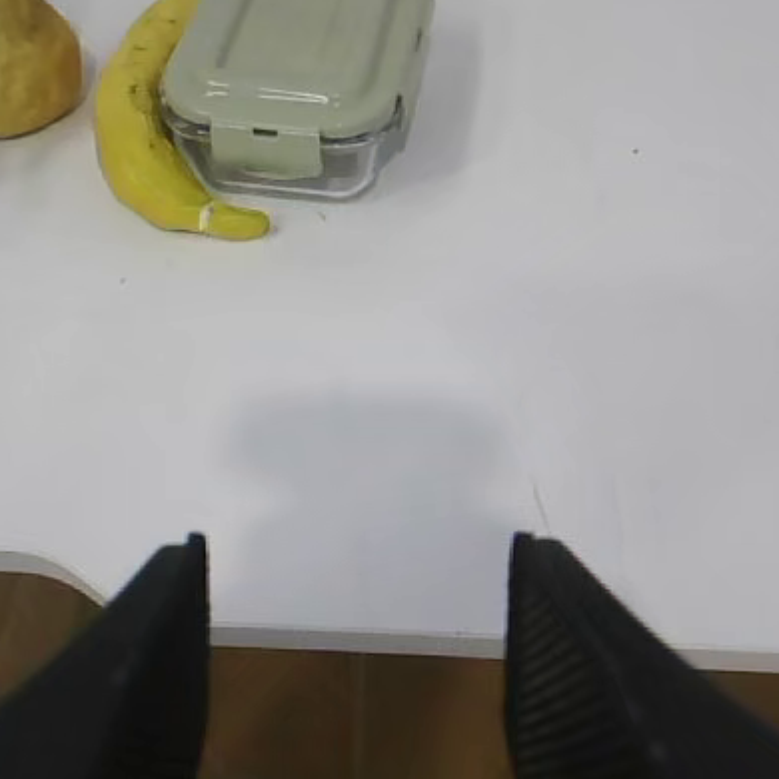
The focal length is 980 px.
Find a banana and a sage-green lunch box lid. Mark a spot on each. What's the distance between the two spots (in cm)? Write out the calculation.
Banana: pixel (150, 176), depth: about 41.5 cm
Sage-green lunch box lid: pixel (298, 54), depth: about 41.5 cm
Gap across the image: about 8.1 cm
Depth gap = 41.5 - 41.5 = 0.0 cm
Distance = sqrt(gap across the image^2 + depth gap^2) = sqrt(8.1^2 + 0.0^2) = 8.1 cm
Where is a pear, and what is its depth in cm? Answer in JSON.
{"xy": [0, 56], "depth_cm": 43.8}
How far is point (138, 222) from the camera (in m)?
0.447
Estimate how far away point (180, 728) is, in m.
0.104
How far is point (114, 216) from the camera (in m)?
0.449
